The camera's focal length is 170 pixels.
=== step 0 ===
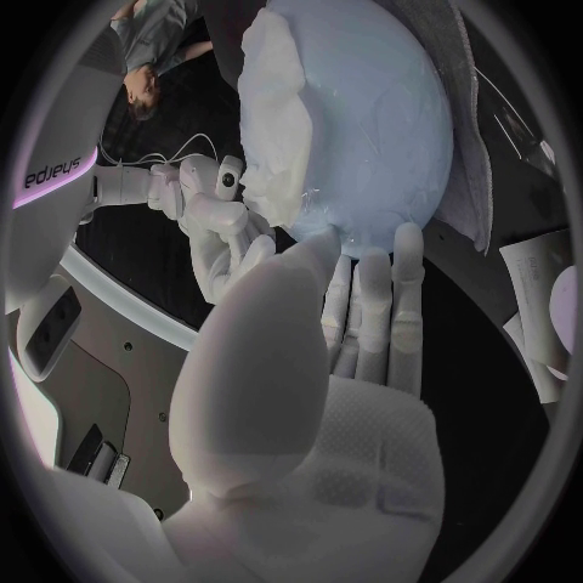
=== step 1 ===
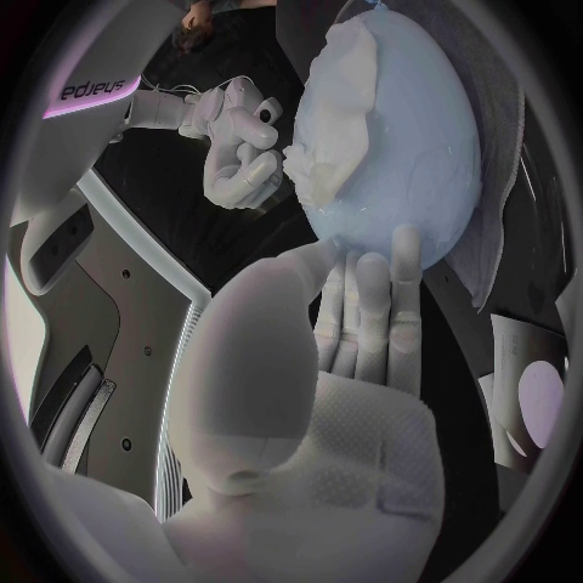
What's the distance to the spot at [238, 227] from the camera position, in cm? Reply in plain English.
115.0 cm.
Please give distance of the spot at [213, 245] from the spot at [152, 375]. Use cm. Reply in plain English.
~92.4 cm
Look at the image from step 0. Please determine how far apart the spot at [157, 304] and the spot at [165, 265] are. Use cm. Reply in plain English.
Looks like 36.8 cm.
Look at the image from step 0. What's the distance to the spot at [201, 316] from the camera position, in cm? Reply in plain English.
Looks like 131.6 cm.
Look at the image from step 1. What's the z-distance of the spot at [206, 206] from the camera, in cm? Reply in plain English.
Roughly 101.6 cm from the viewpoint.
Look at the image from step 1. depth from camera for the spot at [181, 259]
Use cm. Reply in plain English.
About 128.3 cm from the camera.
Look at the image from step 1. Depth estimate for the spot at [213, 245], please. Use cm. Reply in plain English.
122.3 cm from the camera.
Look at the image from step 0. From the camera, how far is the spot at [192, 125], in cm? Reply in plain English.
Estimated at 69.4 cm.
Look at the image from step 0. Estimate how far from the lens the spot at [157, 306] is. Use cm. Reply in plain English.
Its depth is about 116.4 cm.
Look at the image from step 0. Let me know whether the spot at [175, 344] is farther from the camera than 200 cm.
nope
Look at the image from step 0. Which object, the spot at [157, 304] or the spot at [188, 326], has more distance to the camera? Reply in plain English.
The spot at [188, 326] is more distant.
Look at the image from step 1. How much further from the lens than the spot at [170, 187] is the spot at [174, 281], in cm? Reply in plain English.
Depth difference is 30.7 cm.
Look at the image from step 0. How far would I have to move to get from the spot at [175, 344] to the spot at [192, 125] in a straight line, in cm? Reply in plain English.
Best guess: 130.7 cm.
